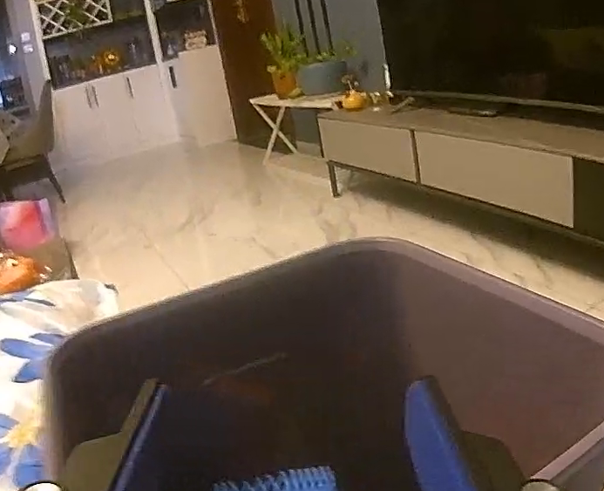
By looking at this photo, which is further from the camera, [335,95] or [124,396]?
[335,95]

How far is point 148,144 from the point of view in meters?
4.680

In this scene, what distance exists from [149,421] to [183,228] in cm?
239.7

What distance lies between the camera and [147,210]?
2843 millimetres

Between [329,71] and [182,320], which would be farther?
[329,71]

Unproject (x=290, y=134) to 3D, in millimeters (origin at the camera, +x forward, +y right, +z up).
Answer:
(3368, -70, 700)

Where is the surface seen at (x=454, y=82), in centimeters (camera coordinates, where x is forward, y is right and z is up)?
(181.0, 54.4, 58.1)

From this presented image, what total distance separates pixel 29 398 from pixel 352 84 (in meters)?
2.246

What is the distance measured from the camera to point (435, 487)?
3.52 inches

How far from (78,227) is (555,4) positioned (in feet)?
8.375

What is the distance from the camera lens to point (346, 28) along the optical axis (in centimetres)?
256.7

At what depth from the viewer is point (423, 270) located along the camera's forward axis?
1.013 ft

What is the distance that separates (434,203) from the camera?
6.813 feet

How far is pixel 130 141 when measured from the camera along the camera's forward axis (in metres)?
4.608

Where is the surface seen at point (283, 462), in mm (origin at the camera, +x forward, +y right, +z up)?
(347, -12, -147)

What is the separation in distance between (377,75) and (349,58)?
20.7cm

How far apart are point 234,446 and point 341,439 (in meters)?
0.077

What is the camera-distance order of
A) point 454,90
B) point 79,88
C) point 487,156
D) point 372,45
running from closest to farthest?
1. point 487,156
2. point 454,90
3. point 372,45
4. point 79,88

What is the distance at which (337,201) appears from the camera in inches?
91.19

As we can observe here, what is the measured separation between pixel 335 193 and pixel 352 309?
81.34 inches

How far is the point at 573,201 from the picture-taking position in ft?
4.006

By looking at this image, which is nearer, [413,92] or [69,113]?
[413,92]

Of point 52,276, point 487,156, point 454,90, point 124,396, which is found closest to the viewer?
point 124,396
